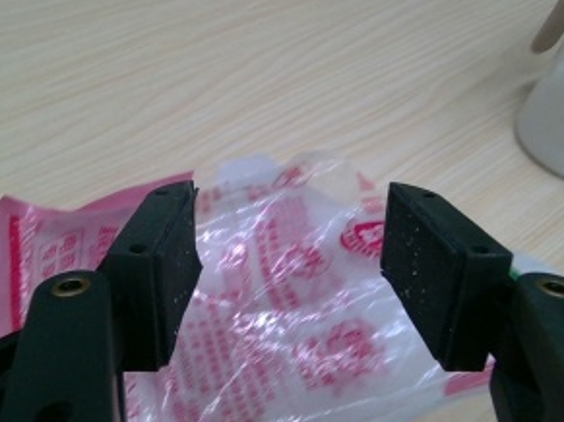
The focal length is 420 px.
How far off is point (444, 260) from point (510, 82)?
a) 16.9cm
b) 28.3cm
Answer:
b
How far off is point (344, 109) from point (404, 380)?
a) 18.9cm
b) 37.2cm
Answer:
a
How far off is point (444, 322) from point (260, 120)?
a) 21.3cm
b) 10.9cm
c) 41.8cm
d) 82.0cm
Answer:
a
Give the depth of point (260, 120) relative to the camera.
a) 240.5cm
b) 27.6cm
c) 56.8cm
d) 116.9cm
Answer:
b
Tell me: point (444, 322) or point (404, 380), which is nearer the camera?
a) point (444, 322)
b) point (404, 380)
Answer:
a
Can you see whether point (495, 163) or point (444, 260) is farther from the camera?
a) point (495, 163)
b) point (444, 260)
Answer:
a
